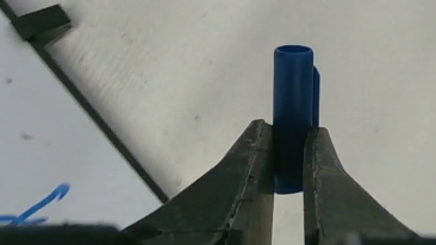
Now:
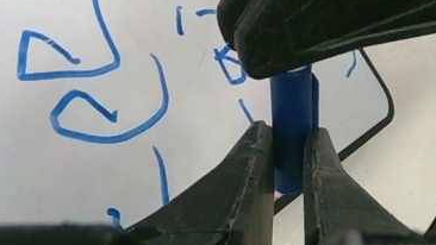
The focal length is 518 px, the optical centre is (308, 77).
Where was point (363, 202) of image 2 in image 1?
on the gripper
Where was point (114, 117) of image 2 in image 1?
out of view
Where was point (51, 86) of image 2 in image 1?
out of view
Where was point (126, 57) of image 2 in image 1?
out of view
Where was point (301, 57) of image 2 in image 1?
moved
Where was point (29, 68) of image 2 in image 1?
out of view
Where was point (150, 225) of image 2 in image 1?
on the gripper
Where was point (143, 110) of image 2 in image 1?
out of view
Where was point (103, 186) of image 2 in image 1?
out of view
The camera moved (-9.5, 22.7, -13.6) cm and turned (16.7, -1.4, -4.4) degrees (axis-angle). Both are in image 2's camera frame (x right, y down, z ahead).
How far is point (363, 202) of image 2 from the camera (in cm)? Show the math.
Match in image 1: it moves with the camera, so can't triangulate
Depth ≈ 8.8 cm
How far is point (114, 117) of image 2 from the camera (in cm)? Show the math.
Match in image 1: out of view, so can't triangulate
Depth ≈ 22.3 cm
